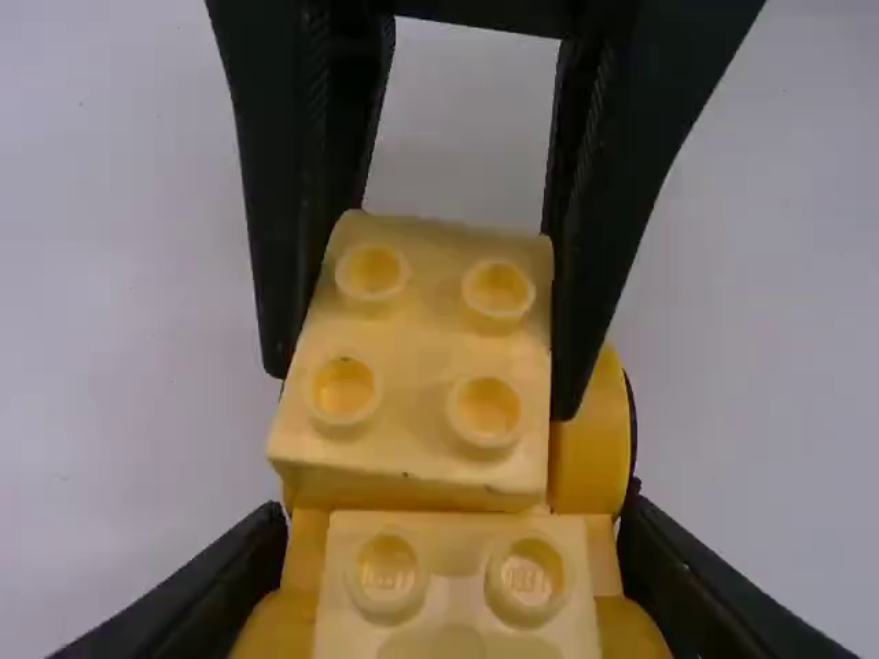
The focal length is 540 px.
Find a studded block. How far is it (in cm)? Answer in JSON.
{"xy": [460, 586], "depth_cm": 5.9}
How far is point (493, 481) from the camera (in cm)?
6.1
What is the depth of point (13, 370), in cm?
12.0
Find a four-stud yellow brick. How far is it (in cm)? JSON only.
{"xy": [418, 360], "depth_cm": 6.7}
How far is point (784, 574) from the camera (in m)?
0.101
